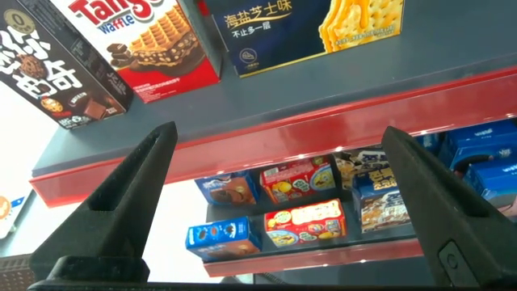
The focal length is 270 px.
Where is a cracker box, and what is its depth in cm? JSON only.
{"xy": [311, 222], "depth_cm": 48.1}
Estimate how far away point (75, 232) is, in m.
0.072
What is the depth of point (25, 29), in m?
0.213
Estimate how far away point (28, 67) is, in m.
0.235
